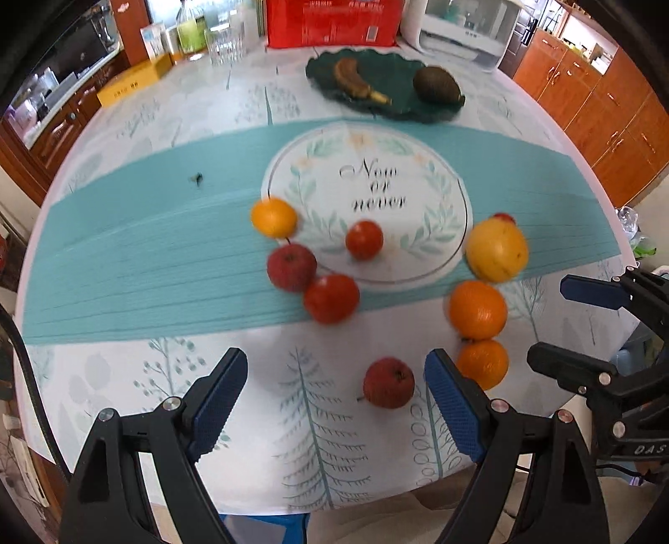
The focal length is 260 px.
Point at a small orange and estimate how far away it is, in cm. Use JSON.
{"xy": [273, 217], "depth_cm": 17.6}
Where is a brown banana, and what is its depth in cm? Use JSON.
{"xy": [359, 81], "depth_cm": 24.3}
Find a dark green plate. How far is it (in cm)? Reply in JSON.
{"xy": [401, 66], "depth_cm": 31.6}
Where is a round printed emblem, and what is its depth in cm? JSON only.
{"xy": [368, 205], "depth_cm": 21.5}
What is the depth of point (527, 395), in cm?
16.3
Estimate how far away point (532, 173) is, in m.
0.262
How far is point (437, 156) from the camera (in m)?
0.247
